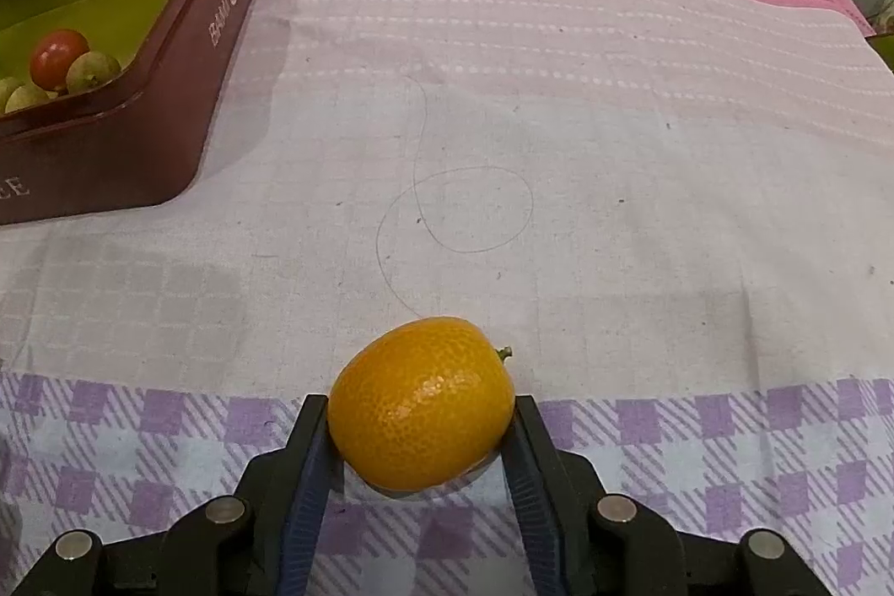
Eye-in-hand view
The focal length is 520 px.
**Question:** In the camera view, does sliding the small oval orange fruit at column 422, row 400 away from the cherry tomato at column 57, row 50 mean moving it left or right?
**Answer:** right

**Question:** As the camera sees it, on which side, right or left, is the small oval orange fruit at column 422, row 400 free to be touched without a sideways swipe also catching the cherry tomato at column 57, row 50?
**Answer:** right

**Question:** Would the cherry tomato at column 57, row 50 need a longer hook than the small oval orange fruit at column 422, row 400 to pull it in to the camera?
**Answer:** yes

